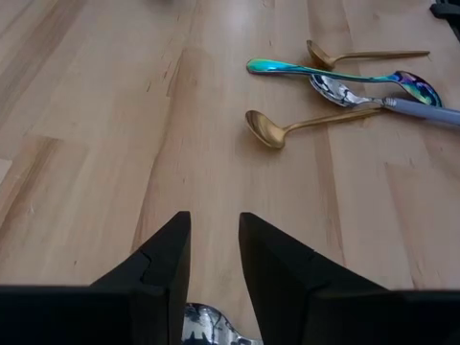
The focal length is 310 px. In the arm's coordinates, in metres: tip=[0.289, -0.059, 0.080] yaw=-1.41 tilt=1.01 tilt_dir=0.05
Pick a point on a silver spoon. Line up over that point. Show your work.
Silver spoon: at (208, 325)
Where the gripper would land: (184, 298)
Error right in the image: about 0.013 m
Error up in the image: about -0.015 m
Image right, in the arm's axes = (cos(yaw), sin(yaw)) = (cos(-1.41), sin(-1.41)) = (0.160, -0.987)
Image up, in the arm's axes = (-sin(yaw), cos(yaw)) = (0.987, 0.160)
Move = error right * image right + error up * image up = 0.013 * (0.160, -0.987) + (-0.015) * (0.987, 0.160) = (-0.013, -0.015) m
Goal = tip + move = (0.289, -0.059) + (-0.013, -0.015) = (0.276, -0.074) m
Length of the move = sqrt((-0.013)^2 + (-0.015)^2) = 0.01985 m
Lined up before the move (within 0.02 m)? 0.01985 < 0.02, so yes
